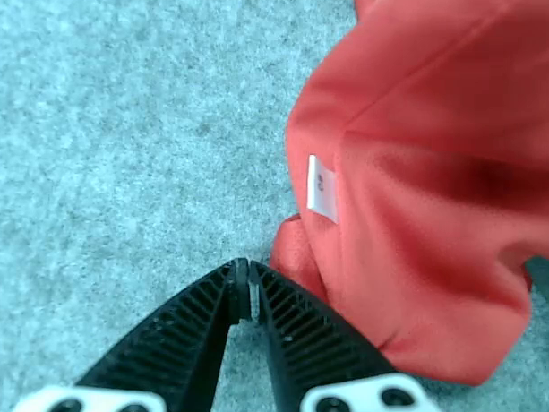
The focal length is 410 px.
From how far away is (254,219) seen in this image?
14.0 cm

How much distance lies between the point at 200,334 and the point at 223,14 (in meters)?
0.11

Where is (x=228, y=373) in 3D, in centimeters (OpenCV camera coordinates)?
(-1.5, 5.5, 13.5)

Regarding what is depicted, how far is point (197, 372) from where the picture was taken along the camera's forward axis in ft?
0.28

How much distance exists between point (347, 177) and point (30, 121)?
0.358 ft

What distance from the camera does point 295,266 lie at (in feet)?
0.41

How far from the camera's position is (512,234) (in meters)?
0.12

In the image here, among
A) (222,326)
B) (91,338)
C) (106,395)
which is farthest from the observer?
(91,338)

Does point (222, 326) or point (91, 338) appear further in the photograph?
point (91, 338)

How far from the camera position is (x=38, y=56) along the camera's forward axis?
0.462 feet

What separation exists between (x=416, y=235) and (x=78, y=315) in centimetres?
11.2

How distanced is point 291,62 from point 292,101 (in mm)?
15

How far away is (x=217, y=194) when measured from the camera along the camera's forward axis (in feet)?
0.46

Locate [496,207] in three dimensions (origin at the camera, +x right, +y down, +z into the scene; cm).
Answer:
(6.7, 0.0, 12.5)

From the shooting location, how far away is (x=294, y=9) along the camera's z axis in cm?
14.6

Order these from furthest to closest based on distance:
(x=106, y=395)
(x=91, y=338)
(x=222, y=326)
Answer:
(x=91, y=338) > (x=222, y=326) > (x=106, y=395)

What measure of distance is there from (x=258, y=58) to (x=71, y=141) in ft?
0.23

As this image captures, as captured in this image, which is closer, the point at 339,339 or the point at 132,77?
the point at 339,339

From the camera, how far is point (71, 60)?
0.14m

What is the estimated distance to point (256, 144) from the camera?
0.469ft

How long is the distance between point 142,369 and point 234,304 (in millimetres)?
35

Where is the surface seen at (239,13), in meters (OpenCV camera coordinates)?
(-0.012, -0.069, 0.145)
